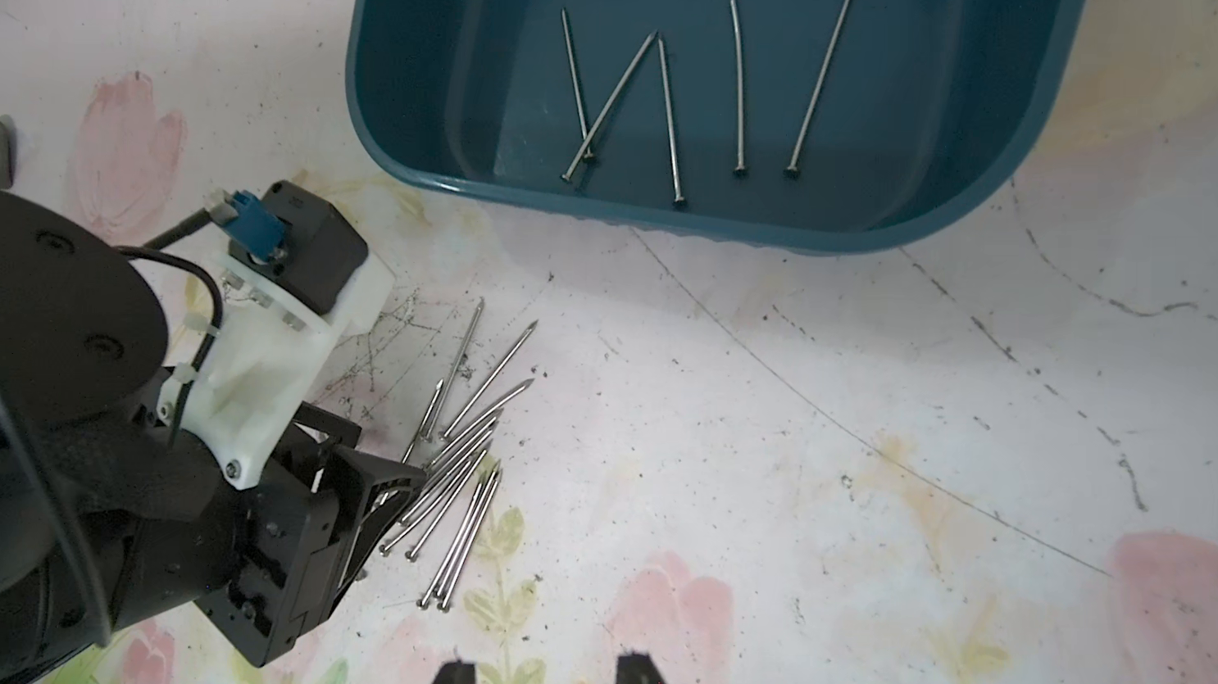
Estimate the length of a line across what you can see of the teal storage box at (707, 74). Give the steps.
Physical size ≈ 24.2 cm
Edges: (346, 74), (1063, 74)
Size in pixels = 1063 − 346 = 717 px
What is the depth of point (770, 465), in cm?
23.4
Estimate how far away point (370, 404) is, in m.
0.307
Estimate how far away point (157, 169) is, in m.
0.371
